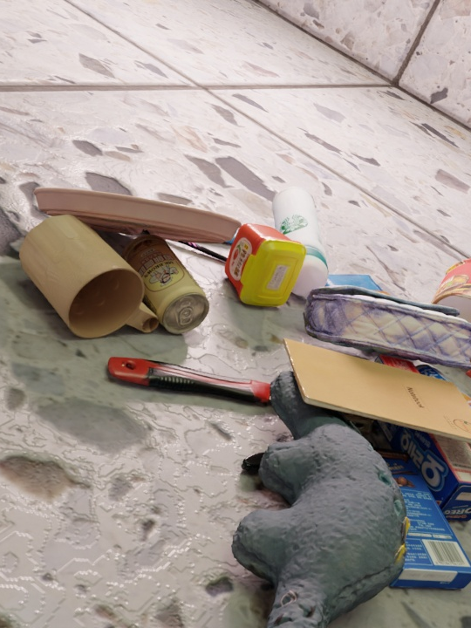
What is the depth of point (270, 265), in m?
0.974
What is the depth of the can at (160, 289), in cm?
88.5
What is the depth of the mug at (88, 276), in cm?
81.4
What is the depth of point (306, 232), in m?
1.095
